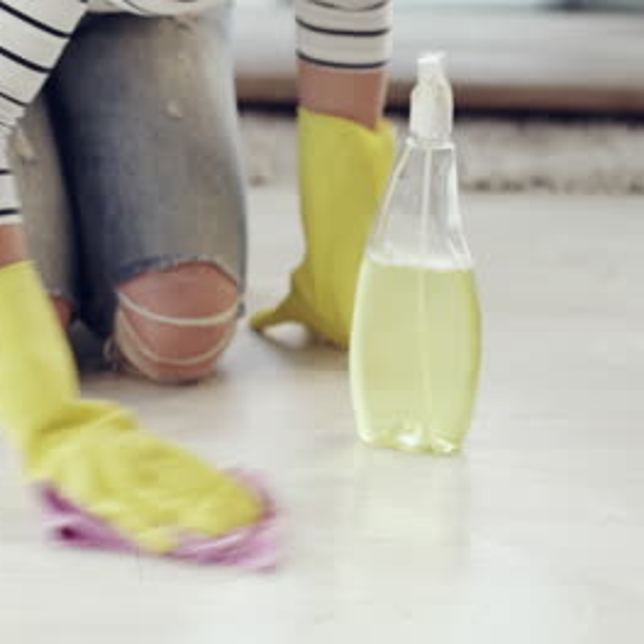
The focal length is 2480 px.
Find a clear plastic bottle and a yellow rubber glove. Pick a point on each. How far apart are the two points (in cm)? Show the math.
Clear plastic bottle: pixel (420, 293), depth ≈ 171.2 cm
Yellow rubber glove: pixel (76, 428), depth ≈ 162.7 cm
Offset across the image ≈ 24.6 cm
Depth offset = 171.2 - 162.7 = 8.5 cm
Total distance = √(offset across the image² + depth offset²) = √(24.6² + 8.5²) = 26.0 cm
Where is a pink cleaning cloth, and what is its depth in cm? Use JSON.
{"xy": [189, 550], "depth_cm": 158.8}
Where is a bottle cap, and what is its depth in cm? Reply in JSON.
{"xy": [432, 98], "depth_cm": 168.0}
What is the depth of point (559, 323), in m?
2.069
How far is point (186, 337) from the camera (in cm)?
187.2
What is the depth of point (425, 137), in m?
1.698
